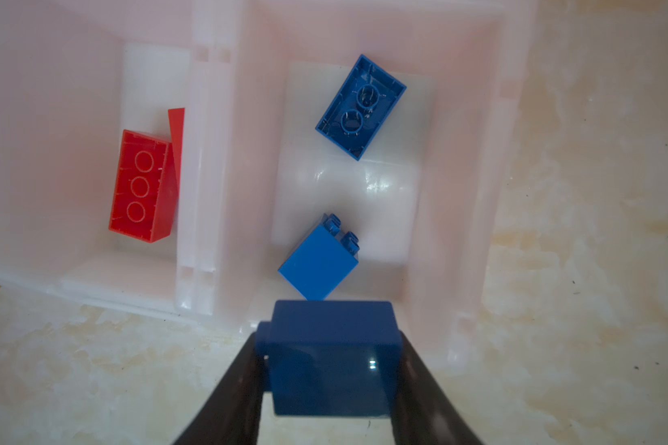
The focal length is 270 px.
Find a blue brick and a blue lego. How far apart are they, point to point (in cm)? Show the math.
Blue brick: at (322, 260), depth ≈ 16.0 cm
Blue lego: at (371, 91), depth ≈ 16.1 cm
Difference across the image ≈ 9.7 cm
Depth difference = 16.1 − 16.0 = 0.1 cm
Total distance = √(difference across the image² + depth difference²) = √(9.7² + 0.1²) = 9.7 cm
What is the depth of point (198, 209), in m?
0.12
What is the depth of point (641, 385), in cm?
18.3
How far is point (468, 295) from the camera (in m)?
0.11
